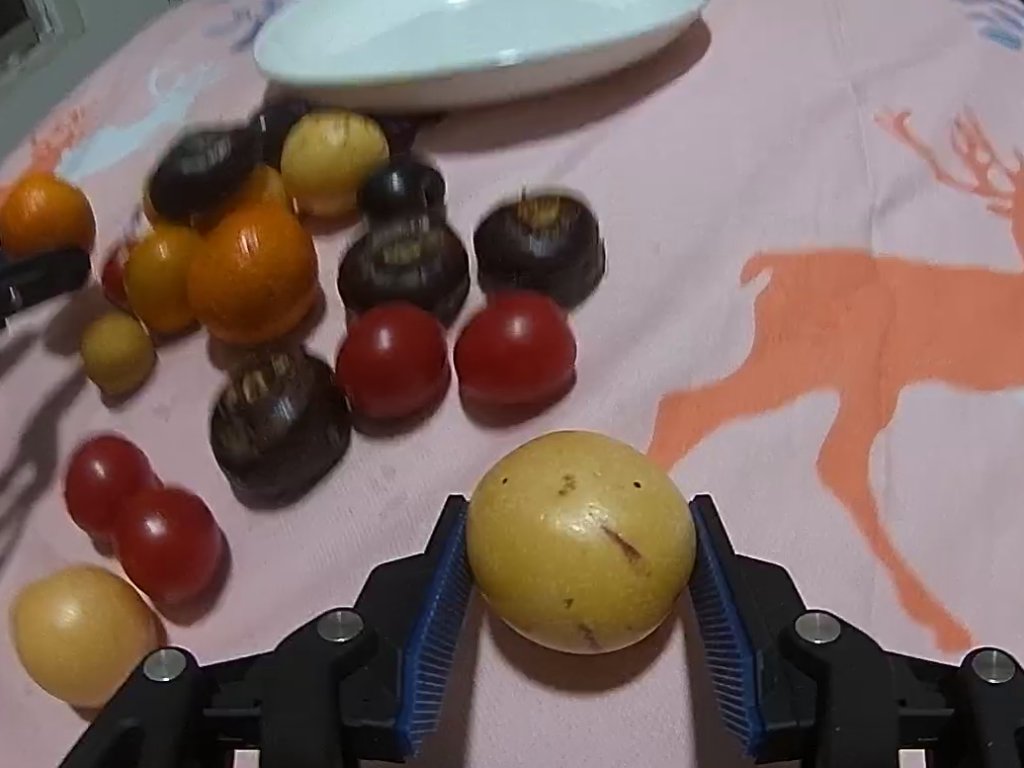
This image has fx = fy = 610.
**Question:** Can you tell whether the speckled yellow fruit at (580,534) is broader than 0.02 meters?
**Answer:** Yes.

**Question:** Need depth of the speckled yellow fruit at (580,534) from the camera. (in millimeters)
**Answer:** Looks like 97 millimeters.

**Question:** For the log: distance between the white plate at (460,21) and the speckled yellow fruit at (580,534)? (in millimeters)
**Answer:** It's about 334 millimeters.

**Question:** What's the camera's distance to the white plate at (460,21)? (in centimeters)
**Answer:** Roughly 32.4 centimeters from the viewpoint.

